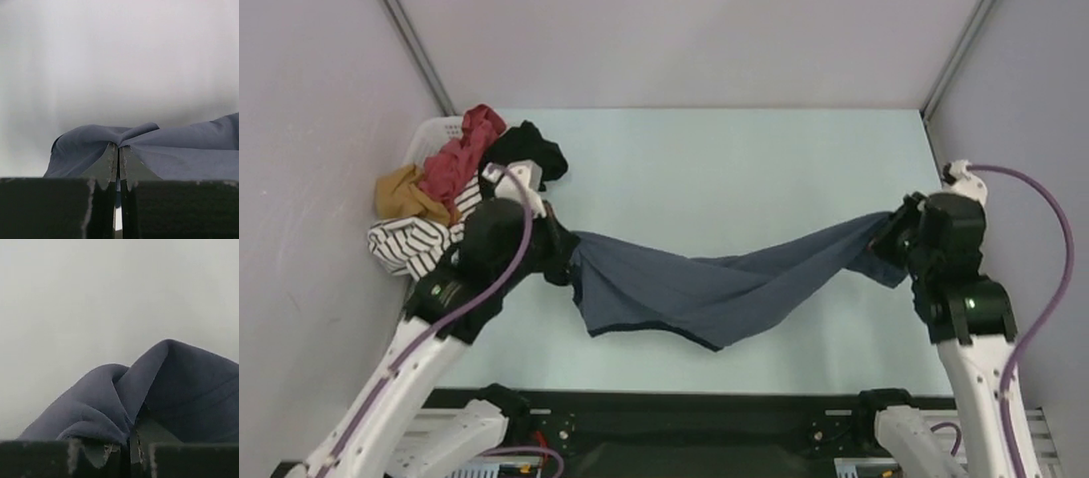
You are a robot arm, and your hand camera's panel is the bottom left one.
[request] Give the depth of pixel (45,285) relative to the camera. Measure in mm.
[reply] 475 mm
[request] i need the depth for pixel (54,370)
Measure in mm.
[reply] 460 mm
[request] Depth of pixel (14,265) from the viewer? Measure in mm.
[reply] 503 mm
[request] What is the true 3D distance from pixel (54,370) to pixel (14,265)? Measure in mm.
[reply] 180 mm
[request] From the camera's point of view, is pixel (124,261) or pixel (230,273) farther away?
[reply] pixel (124,261)
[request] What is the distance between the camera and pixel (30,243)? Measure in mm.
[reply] 493 mm
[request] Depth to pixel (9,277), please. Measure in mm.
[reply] 504 mm
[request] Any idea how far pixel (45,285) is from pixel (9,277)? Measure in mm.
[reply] 71 mm
